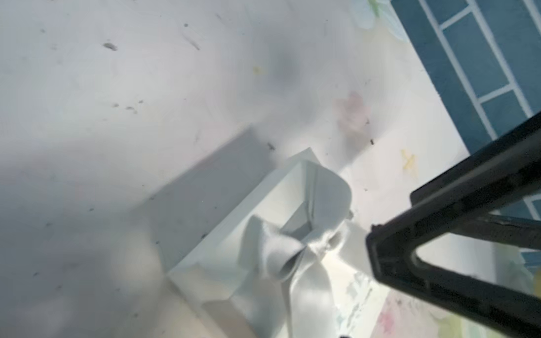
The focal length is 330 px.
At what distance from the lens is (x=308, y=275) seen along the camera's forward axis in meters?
0.12

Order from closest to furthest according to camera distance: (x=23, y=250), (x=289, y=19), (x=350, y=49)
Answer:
(x=23, y=250)
(x=289, y=19)
(x=350, y=49)

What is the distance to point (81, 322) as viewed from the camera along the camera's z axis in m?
0.11

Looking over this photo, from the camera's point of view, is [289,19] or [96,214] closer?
[96,214]

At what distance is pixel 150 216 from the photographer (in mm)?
133

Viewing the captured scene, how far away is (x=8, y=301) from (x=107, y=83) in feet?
0.26

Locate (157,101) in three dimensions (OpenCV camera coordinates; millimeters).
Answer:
(-51, -28, 148)

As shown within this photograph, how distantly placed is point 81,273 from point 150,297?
0.03 metres

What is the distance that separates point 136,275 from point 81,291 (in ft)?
0.06

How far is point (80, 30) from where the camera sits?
0.449 feet

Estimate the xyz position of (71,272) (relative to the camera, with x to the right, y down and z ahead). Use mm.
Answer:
(-66, 32, 113)

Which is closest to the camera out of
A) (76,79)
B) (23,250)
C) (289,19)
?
(23,250)

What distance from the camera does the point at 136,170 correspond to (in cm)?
13.5

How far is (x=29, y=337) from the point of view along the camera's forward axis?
103 millimetres

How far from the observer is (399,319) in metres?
0.20

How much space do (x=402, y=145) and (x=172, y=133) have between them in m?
0.19

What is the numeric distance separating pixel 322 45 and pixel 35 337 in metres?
0.21

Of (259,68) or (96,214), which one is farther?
(259,68)

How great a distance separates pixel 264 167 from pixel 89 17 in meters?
0.10

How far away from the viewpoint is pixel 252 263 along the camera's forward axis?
0.11m

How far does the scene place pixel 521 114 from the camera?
348mm

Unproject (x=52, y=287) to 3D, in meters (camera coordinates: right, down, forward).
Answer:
(-0.070, 0.036, 0.109)

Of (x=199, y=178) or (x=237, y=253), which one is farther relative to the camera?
(x=199, y=178)
